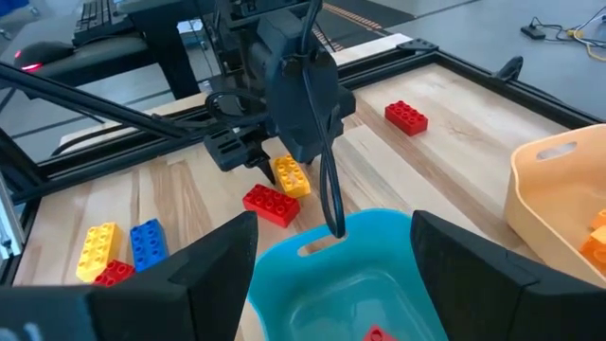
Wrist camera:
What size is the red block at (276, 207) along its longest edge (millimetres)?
66mm

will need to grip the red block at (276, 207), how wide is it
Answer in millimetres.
35mm

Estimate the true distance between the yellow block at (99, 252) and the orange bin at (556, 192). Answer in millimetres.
510mm

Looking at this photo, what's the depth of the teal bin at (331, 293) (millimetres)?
287mm

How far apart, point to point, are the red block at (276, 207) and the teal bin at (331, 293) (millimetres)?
114mm

